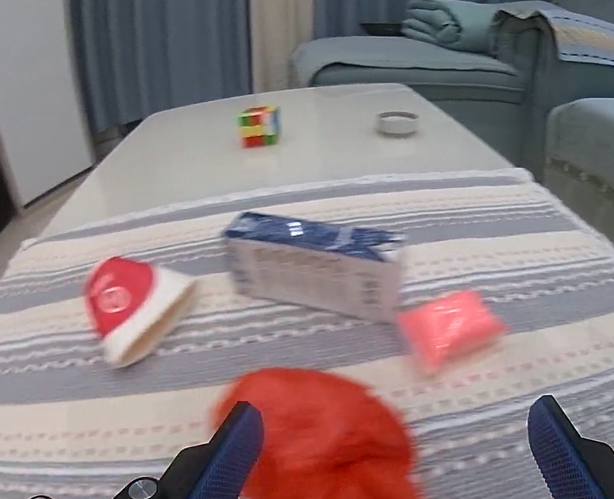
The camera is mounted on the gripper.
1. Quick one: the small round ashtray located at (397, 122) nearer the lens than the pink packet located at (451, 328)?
no
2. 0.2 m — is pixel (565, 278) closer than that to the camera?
no
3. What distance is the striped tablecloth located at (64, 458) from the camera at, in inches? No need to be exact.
8 in from the camera.
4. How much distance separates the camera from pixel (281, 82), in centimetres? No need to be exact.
214 cm or so.
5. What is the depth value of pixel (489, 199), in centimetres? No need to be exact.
It's about 44 cm away.
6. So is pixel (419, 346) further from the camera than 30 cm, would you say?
no
